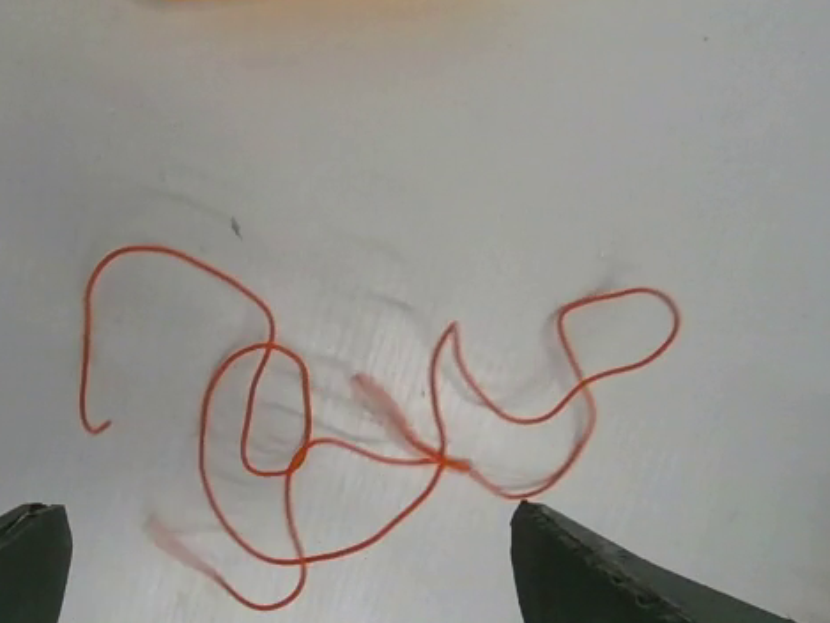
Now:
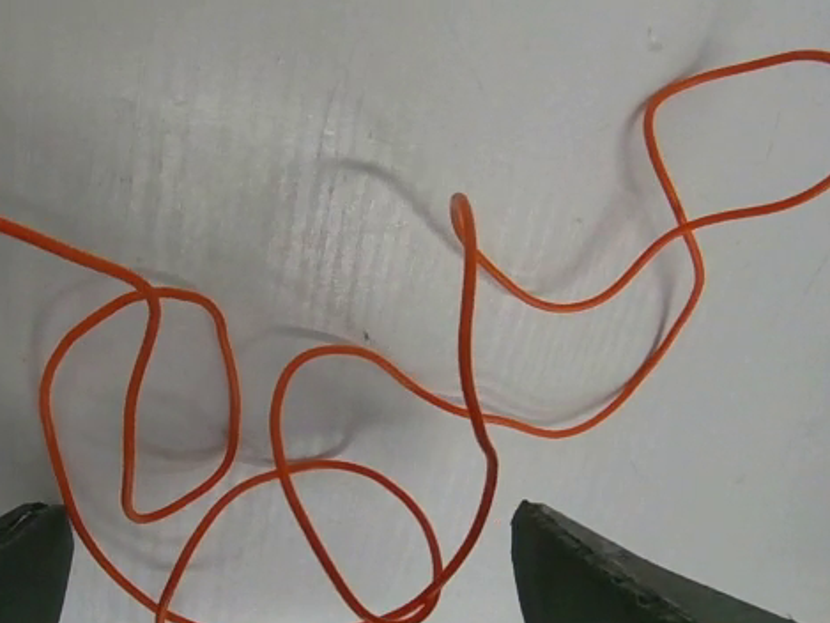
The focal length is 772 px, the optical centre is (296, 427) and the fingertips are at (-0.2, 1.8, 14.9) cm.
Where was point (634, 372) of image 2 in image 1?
[555, 472]
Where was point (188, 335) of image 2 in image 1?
[285, 373]
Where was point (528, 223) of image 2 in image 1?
[493, 360]
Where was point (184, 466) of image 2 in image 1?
[279, 448]
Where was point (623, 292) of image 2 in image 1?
[549, 422]
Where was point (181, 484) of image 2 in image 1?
[276, 458]
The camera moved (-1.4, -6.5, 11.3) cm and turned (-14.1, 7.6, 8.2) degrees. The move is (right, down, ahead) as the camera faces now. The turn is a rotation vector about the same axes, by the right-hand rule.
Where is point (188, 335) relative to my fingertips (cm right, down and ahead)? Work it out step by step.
In image 1: (285, 373)
Lens distortion: small
Without the rotation = (285, 373) rotated by (14.1, -7.6, -8.2) degrees = (156, 183)
Disparity in y = 183 - 335 = -152 px
Pixels from centre = 183 - 427 = -244 px
Depth = (focal length * move down - pixels from centre * move ahead) / disparity = (772 * (-6.5) - (-244) * 11.3) / (-152) = (-5018 - (-2757.2)) / (-152) = -2260.8 / (-152) = 14.9 cm
Right of the camera = (x - centre x) * depth / focal length = (188 - 296) * 14.9 / 772 = -2.1 cm
Down from the camera = (y - centre y) * depth / focal length = (335 - 427) * 14.9 / 772 = -1.8 cm
From the fingertips = (right, down, depth) - fingertips = (-2.1, -1.8, 14.9) - (-0.2, 1.8, 14.9) = (-1.9, -3.6, 0.0) cm
Between the fingers? no
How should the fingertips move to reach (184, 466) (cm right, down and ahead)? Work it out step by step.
In image 1: (279, 448)
Lens distortion: small
Without the rotation = (279, 448) rotated by (14.1, -7.6, -8.2) degrees = (163, 265)
Disparity in y = 265 - 466 = -201 px
Pixels from centre = 265 - 427 = -162 px
Depth = (focal length * move down - pixels from centre * move ahead) / disparity = (772 * (-6.5) - (-162) * 11.3) / (-201) = (-5018 - (-1830.6)) / (-201) = -3187.4 / (-201) = 15.9 cm
Right of the camera = (x - centre x) * depth / focal length = (184 - 296) * 15.9 / 772 = -2.3 cm
Down from the camera = (y - centre y) * depth / focal length = (466 - 427) * 15.9 / 772 = 0.8 cm
From the fingertips = (right, down, depth) - fingertips = (-2.3, 0.8, 15.9) - (-0.2, 1.8, 14.9) = (-2.1, -1.0, 1.0) cm
Between the fingers? maybe
